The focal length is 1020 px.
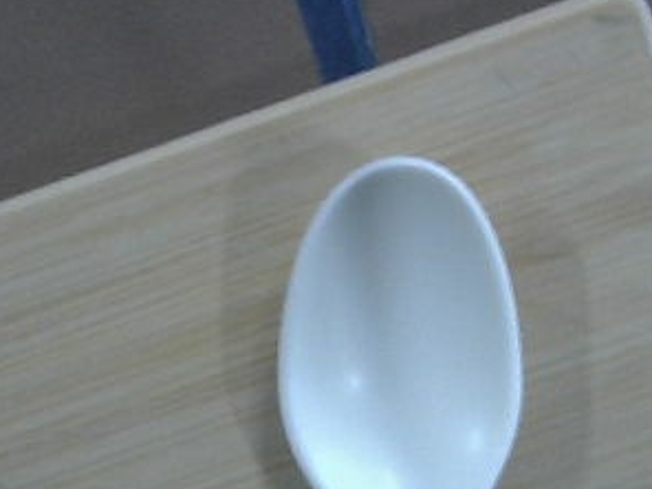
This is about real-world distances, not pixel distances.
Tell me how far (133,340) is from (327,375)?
0.03 meters

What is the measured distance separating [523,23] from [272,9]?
0.133 feet

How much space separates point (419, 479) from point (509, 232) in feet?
0.13

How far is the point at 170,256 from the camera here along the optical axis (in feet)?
0.51

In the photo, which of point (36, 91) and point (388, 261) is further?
point (36, 91)

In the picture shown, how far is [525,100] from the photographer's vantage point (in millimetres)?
156

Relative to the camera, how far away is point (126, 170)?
0.508 feet

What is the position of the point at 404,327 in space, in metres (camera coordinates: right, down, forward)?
(0.011, 0.012, 0.147)

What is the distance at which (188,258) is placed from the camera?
0.15 metres

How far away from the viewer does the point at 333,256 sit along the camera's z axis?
0.15m

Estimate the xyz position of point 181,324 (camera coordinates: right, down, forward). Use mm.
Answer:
(-22, 12, 156)

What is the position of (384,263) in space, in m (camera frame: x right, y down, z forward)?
(0.008, 0.003, 0.147)

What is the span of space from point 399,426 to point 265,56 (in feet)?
0.21

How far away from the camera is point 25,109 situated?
0.550 feet

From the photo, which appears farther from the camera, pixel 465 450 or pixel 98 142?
pixel 98 142

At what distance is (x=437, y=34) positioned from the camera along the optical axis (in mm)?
168

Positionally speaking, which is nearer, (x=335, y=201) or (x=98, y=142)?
(x=335, y=201)

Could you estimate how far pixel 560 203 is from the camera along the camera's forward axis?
0.16m

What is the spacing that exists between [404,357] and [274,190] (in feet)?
0.11

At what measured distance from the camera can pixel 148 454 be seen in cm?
15.7
